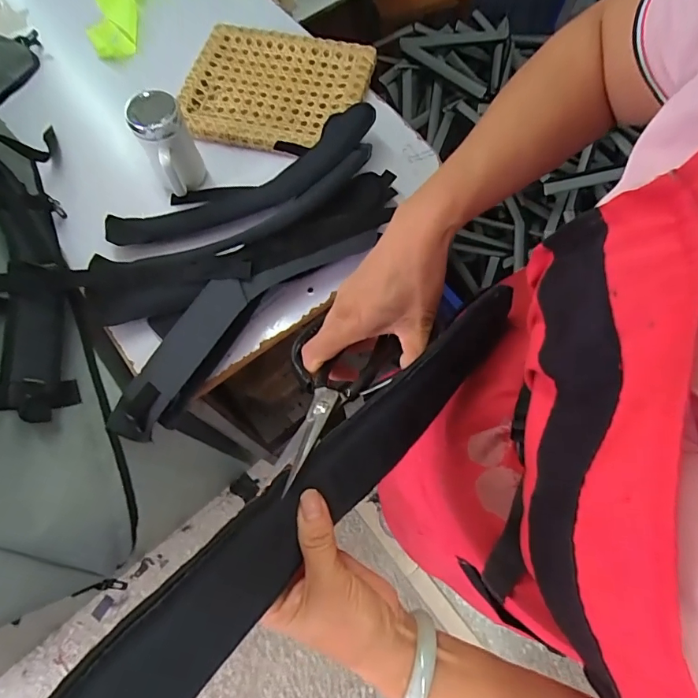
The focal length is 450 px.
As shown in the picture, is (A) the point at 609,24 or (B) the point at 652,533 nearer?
(B) the point at 652,533

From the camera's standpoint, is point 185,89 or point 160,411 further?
point 185,89

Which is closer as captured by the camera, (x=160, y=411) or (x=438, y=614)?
(x=160, y=411)

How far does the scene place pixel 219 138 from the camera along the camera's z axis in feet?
2.461

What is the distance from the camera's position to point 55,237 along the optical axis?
68.1 centimetres

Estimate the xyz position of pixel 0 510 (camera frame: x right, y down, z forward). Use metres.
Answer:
(-0.392, 0.181, 0.505)

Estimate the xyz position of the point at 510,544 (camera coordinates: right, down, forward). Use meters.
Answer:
(0.110, 0.134, 0.307)

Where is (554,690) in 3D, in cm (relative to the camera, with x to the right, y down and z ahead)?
(14.0, 23.4, 30.8)

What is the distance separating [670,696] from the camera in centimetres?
17.7

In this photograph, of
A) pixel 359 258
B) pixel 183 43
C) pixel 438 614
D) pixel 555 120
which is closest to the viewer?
pixel 555 120

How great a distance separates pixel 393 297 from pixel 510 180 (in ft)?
0.456

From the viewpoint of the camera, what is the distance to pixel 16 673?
1104 mm

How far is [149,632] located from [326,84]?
32.67 inches

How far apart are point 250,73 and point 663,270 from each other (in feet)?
2.685

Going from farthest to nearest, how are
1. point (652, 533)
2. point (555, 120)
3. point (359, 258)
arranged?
1. point (359, 258)
2. point (555, 120)
3. point (652, 533)

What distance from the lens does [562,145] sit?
1.174ft

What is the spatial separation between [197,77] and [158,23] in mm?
418

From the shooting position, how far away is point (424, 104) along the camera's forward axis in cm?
113.2

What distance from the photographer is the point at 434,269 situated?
1.044 feet

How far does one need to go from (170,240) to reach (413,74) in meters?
0.747

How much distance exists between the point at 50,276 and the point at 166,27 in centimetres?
78.5

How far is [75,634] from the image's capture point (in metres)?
1.154

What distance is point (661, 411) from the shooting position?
18.1cm
